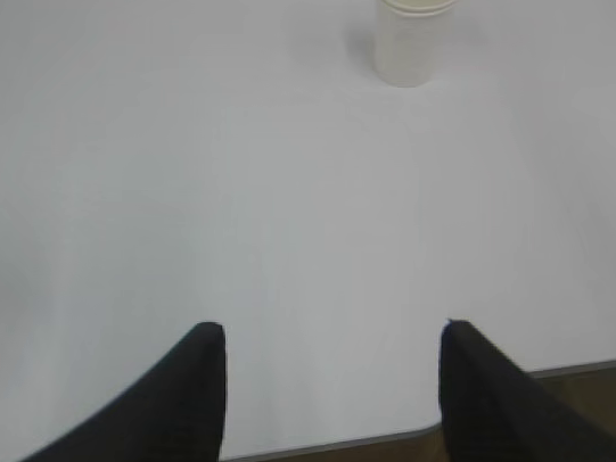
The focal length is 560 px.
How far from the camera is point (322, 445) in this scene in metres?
0.334

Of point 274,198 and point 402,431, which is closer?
point 402,431

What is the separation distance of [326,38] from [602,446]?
512 millimetres

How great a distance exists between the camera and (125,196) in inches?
16.99

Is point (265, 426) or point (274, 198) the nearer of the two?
point (265, 426)

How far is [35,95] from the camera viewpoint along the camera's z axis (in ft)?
1.601

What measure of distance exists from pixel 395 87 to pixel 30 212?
31.7 centimetres

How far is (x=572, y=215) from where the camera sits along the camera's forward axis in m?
0.425

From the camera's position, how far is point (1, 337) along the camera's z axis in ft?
1.208

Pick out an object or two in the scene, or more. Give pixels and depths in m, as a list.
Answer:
- cup (415, 21): 0.420 m

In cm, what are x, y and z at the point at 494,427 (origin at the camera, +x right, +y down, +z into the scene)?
(2.9, 3.0, 8.6)

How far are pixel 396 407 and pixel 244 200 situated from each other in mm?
188

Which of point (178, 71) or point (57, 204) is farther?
point (178, 71)

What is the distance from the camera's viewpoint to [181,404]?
0.091 meters

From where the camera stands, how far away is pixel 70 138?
462 mm

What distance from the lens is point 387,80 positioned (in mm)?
499

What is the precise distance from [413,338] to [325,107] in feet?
0.727

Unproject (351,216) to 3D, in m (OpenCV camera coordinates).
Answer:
(0.033, -0.011, 0.423)
